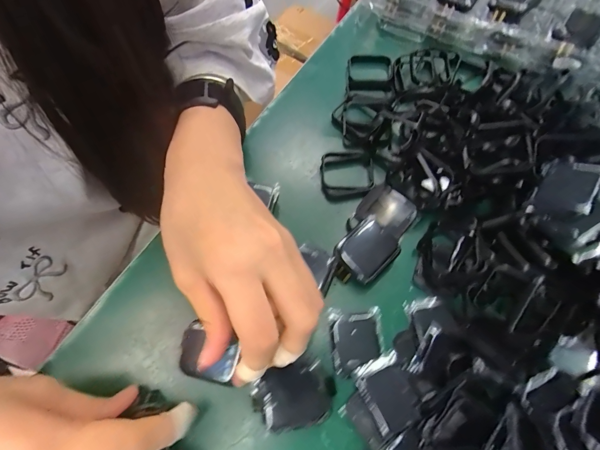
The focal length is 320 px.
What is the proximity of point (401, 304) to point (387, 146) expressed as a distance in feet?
0.44

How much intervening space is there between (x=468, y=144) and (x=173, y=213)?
0.687 ft

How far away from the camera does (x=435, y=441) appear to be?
188 millimetres

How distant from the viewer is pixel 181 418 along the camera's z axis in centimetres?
18.2

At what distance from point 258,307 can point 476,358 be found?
0.14 meters

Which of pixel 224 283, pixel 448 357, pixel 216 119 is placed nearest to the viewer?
pixel 224 283

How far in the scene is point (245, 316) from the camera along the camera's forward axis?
153 millimetres

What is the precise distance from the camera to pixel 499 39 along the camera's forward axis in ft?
1.05

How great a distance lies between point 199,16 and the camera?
23.6 cm

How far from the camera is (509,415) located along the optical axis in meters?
0.18

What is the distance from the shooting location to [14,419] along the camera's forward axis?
0.14 meters

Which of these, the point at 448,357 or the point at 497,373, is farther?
the point at 448,357

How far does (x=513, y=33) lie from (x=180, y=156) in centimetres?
32.6

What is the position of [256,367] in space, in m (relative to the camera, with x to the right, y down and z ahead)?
(-0.022, 0.071, 0.160)

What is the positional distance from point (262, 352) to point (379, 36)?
0.37m

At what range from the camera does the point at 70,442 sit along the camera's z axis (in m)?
0.14

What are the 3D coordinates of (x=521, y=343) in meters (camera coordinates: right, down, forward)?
(0.144, 0.077, 0.209)

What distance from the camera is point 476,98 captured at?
0.31 m

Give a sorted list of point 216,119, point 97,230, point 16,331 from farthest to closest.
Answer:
point 16,331
point 97,230
point 216,119

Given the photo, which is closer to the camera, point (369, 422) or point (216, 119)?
point (369, 422)

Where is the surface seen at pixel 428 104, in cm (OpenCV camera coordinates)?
(10.9, -10.3, 27.4)

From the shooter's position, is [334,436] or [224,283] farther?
[334,436]

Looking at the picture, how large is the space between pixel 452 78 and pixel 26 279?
1.329 feet
